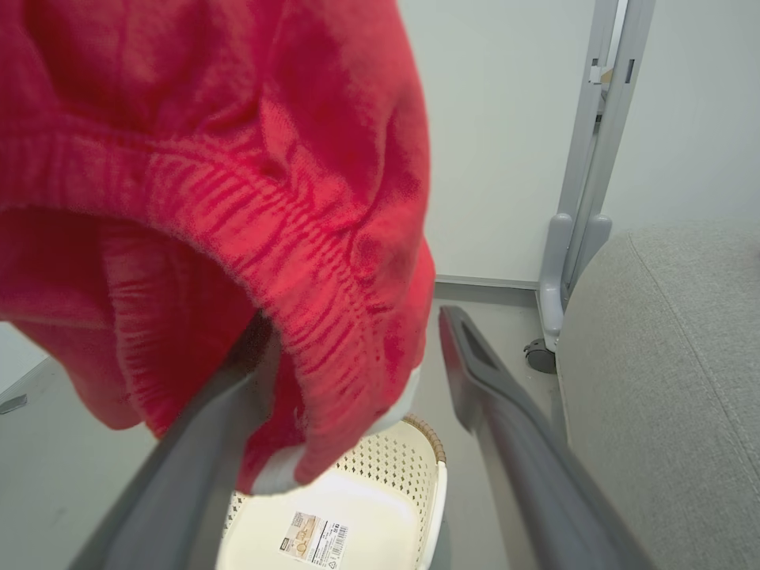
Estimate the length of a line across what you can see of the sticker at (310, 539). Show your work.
Physical size ~ 7.9 cm
Endpoints: (287, 531), (343, 550)
Size in the image = sqrt((343 - 287)**2 + (550 - 531)**2) = 59 px
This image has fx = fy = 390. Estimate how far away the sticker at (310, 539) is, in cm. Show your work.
Depth = focal length * physical size / size in the image = 390 * 7.9 / 59 = 52.2 cm
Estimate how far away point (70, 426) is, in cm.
73.2
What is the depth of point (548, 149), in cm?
69.5
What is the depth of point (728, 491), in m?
0.23
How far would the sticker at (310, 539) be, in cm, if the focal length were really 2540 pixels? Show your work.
Depth = focal length * physical size / size in the image = 2540 * 7.9 / 59 = 340.1 cm
